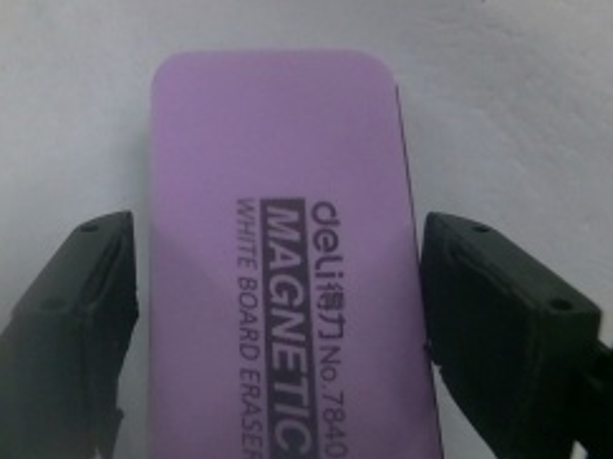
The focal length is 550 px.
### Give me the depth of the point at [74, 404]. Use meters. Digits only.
0.068

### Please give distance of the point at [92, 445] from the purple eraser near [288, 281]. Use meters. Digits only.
0.038

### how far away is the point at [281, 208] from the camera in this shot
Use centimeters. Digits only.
9.1

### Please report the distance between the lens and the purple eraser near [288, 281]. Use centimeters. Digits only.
8.9

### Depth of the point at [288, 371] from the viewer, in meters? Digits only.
0.086

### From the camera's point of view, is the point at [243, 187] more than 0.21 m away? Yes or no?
No

